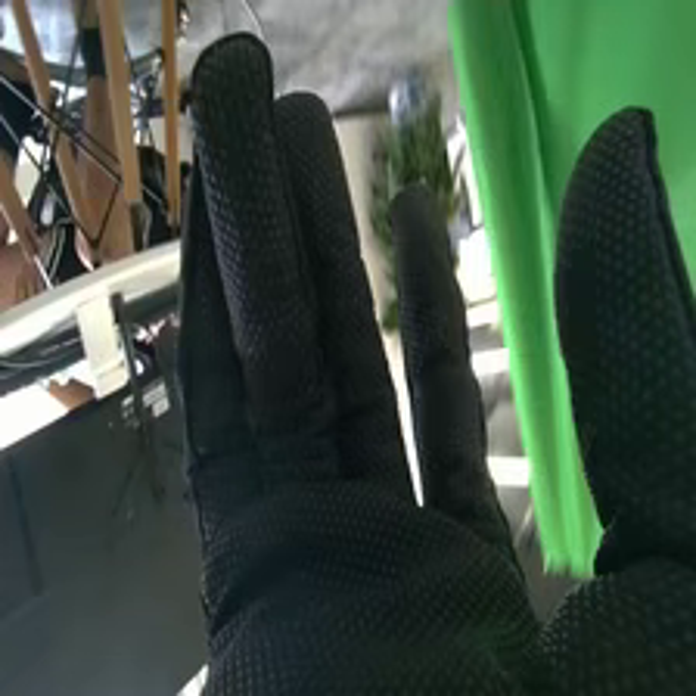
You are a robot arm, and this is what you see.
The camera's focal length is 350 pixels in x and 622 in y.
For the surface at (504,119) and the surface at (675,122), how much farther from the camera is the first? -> 0.29 meters
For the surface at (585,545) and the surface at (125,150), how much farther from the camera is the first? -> 0.56 meters
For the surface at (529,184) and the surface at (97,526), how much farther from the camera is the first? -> 0.59 meters
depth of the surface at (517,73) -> 1.19 meters
